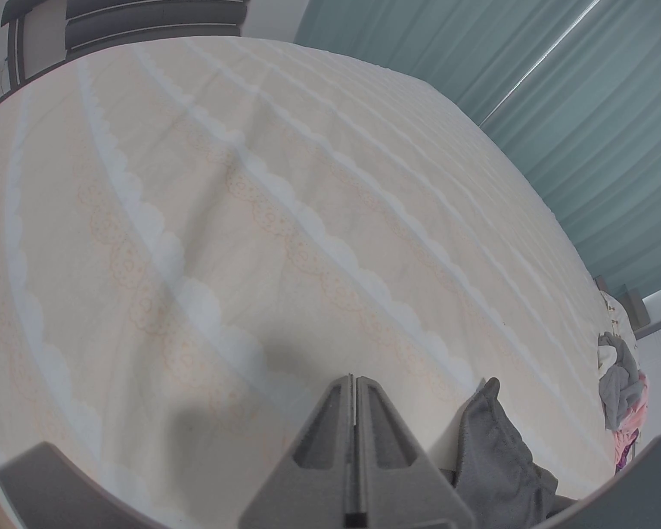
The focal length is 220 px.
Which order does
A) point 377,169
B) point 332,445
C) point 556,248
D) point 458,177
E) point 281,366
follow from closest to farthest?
1. point 332,445
2. point 281,366
3. point 377,169
4. point 458,177
5. point 556,248

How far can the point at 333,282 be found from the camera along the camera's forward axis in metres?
0.126

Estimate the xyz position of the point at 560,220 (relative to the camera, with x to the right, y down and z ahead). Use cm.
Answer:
(143.0, -29.0, 95.5)

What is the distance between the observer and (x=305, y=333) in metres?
0.107

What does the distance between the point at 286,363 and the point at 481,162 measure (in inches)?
22.48

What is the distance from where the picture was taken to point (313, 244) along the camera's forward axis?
0.133 m

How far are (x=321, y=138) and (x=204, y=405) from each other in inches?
8.46

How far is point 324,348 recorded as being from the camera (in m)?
0.107

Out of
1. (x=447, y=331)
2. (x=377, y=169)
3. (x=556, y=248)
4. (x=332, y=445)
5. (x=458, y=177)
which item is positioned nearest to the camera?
(x=332, y=445)

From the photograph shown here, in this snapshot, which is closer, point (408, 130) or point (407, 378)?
point (407, 378)

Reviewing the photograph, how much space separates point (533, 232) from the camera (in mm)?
365

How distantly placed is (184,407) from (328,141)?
21.8cm

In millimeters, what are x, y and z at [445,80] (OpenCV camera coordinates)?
(661, -1119, 1000)

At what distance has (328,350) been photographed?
0.107 m

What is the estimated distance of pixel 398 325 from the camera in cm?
12.9

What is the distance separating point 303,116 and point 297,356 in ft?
0.717

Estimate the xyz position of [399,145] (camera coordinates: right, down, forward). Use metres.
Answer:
(0.085, -0.152, 0.256)

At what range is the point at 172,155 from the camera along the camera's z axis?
0.123m

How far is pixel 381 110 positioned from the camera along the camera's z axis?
304 millimetres

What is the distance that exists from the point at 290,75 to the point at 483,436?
1.440 ft

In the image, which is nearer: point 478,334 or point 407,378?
point 407,378

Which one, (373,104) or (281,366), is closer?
(281,366)

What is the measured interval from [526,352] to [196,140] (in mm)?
349
